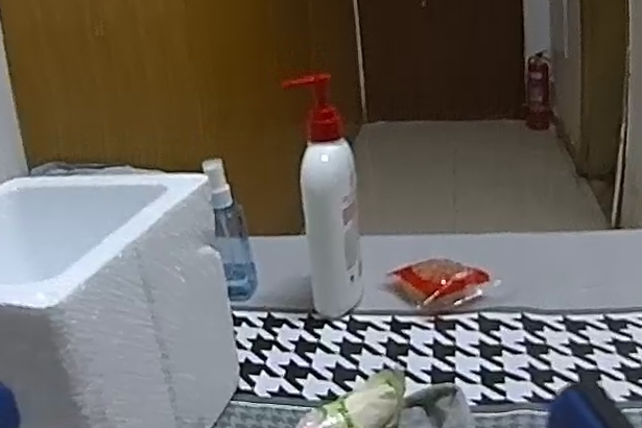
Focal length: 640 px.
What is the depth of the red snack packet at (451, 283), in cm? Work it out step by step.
True size ~ 8.9 cm
Opposite edges: (389, 283), (488, 283)
Size in pixels = 488 - 389 = 99 px
Depth = focal length * true size / size in pixels = 640 * 8.9 / 99 = 57.5 cm
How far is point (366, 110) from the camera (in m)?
4.140
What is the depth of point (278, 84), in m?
2.338
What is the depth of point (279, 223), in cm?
231.9
